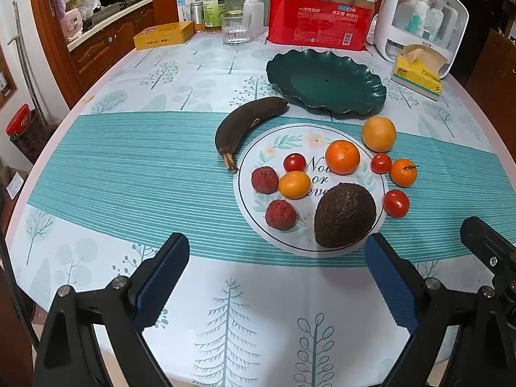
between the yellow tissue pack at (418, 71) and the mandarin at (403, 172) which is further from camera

I think the yellow tissue pack.

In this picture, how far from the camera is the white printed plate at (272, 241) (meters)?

0.233 meters from the camera.

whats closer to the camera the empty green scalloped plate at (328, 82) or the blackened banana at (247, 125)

The blackened banana.

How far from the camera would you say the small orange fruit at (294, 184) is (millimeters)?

It's roughly 247 millimeters from the lens.

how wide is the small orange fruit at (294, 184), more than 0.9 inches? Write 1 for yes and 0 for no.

1

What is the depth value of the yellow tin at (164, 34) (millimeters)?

521 millimeters, roughly.

